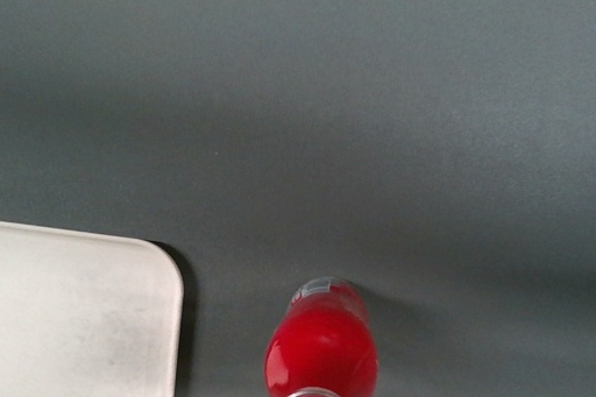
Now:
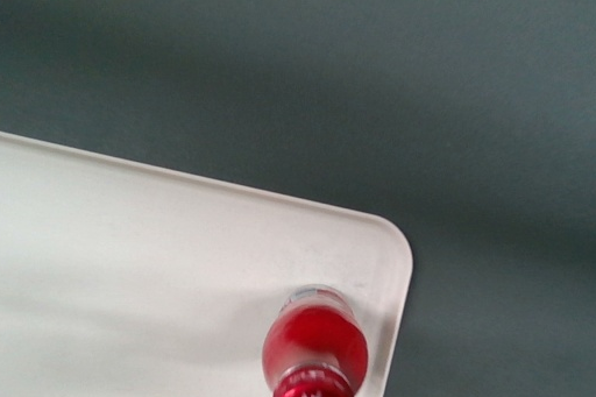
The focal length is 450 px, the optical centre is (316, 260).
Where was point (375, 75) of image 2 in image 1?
[123, 85]
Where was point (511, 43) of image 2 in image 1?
[269, 32]
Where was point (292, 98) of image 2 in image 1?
[40, 121]
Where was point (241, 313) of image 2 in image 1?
[22, 349]
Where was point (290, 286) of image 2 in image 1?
[66, 318]
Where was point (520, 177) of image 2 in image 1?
[295, 180]
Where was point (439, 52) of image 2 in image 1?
[190, 52]
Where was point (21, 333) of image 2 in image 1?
out of view
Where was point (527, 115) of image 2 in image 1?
[296, 111]
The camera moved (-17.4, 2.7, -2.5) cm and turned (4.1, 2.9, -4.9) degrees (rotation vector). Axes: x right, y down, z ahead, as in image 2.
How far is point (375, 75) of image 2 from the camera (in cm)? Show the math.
Same point in image 1: (123, 85)
Lens distortion: small
Without the rotation = (123, 85) rotated by (-4.1, -2.9, 4.9) degrees = (115, 101)
Shift in x = 115 − 375 = -260 px
Pixels from centre = 115 − 316 = -201 px
Depth = (focal length × move right − pixels from centre × move ahead) / shift = (450 × (-17.4) − (-201) × (-2.5)) / (-260) = (-7830 − 502.5) / (-260) = -8332.5 / (-260) = 32.0 cm
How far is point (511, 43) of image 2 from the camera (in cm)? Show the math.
Same point in image 1: (269, 32)
Lens distortion: small
Without the rotation = (269, 32) rotated by (-4.1, -2.9, 4.9) degrees = (266, 66)
Shift in x = 266 − 511 = -245 px
Pixels from centre = 266 − 316 = -50 px
Depth = (focal length × move right − pixels from centre × move ahead) / shift = (450 × (-17.4) − (-50) × (-2.5)) / (-245) = (-7830 − 125) / (-245) = -7955 / (-245) = 32.5 cm
